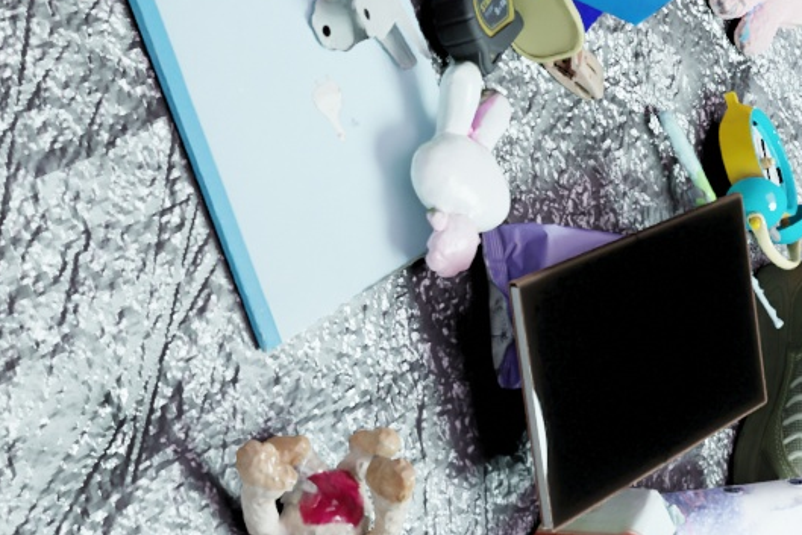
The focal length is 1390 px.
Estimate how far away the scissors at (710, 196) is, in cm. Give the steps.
Opposite edges: (656, 106), (784, 324)
Actual size parallel to the image plane ~ 17.6 cm
Apparent size = sqrt((784 - 656)**2 + (324 - 106)**2) = 253 px
Depth = focal length * actual size / apparent size = 1390 * 17.6 / 253 = 96.7 cm
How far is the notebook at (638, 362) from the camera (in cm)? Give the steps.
Opposite edges: (736, 195), (544, 526)
Actual size parallel to the image plane ~ 22.8 cm
Apparent size = sqrt((736 - 544)**2 + (526 - 195)**2) = 383 px
Depth = focal length * actual size / apparent size = 1390 * 22.8 / 383 = 82.7 cm
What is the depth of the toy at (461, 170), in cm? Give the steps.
Opposite edges: (461, 61), (458, 274)
Actual size parallel to the image plane ~ 12.1 cm
Apparent size = sqrt((461 - 458)**2 + (274 - 61)**2) = 213 px
Depth = focal length * actual size / apparent size = 1390 * 12.1 / 213 = 79.0 cm
